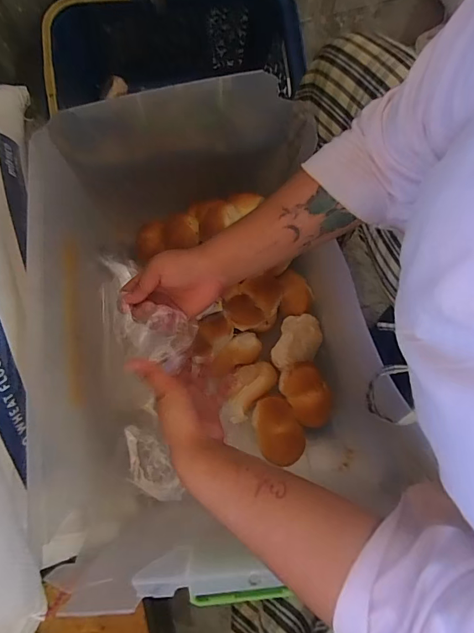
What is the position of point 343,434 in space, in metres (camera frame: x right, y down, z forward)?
(0.158, 0.174, 0.622)

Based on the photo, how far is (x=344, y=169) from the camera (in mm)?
345

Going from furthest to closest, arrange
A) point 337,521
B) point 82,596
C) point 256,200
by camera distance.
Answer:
point 256,200 → point 82,596 → point 337,521

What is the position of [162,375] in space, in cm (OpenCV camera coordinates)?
(-7.1, 5.3, 36.6)

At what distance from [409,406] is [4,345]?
410 millimetres

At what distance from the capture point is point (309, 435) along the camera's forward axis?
65.6 cm

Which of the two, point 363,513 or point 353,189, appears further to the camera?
point 353,189

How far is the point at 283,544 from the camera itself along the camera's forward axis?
0.29 m

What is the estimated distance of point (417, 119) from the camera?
0.880 ft

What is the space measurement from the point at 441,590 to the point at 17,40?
0.92m

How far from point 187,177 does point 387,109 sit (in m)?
0.39

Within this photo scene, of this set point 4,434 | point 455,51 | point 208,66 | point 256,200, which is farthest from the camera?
point 208,66

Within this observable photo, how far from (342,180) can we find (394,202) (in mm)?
50

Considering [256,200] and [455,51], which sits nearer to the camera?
[455,51]

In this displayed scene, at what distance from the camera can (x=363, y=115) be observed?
0.35 m

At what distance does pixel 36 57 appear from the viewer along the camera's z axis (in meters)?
0.67

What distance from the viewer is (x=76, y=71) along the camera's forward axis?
699 millimetres

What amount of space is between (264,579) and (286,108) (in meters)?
0.55

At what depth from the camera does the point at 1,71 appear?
67.3 centimetres

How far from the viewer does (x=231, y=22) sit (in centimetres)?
67.3

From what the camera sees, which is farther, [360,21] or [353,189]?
[360,21]

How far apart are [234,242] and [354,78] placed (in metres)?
0.28

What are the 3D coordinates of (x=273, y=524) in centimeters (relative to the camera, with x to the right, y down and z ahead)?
(2.5, 14.8, 30.1)
